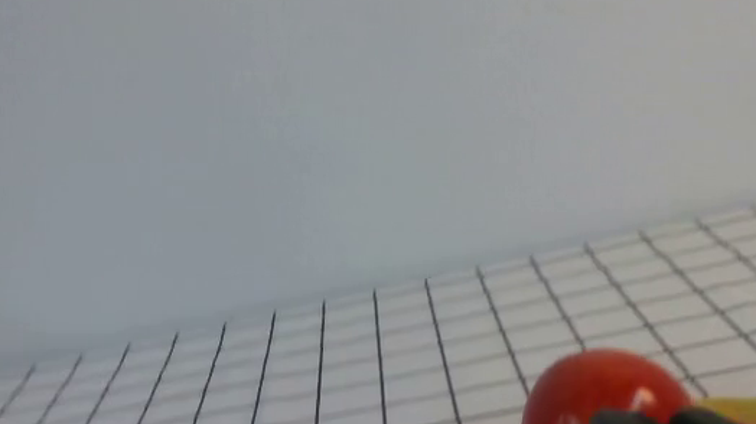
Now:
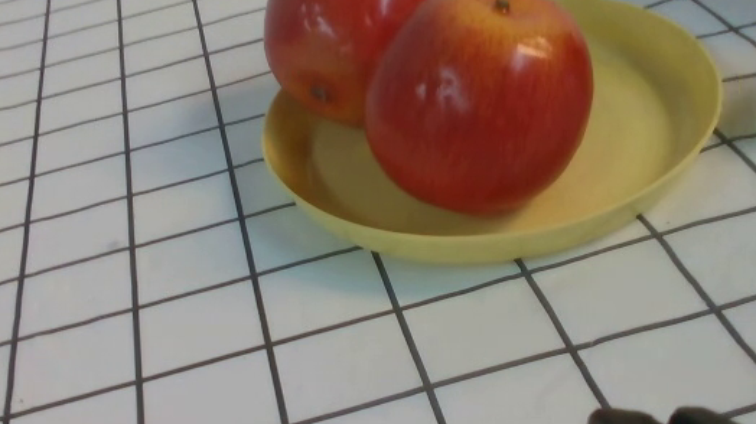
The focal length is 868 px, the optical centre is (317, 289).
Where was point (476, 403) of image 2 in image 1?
out of view
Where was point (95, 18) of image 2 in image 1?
[361, 377]
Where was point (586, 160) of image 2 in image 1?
out of view
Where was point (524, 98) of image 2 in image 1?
out of view
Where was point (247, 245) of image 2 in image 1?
out of view
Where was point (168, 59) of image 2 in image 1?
[424, 422]
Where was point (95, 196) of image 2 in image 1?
out of view
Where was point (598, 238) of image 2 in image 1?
out of view
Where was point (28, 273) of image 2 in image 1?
out of view
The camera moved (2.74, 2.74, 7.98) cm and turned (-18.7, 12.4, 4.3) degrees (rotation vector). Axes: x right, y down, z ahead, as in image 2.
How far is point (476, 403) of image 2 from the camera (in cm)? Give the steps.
In image 1: out of view, so can't triangulate
Depth by eye ≈ 27.6 cm
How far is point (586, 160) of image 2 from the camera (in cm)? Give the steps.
In image 1: out of view, so can't triangulate
Depth by eye ≈ 34.9 cm
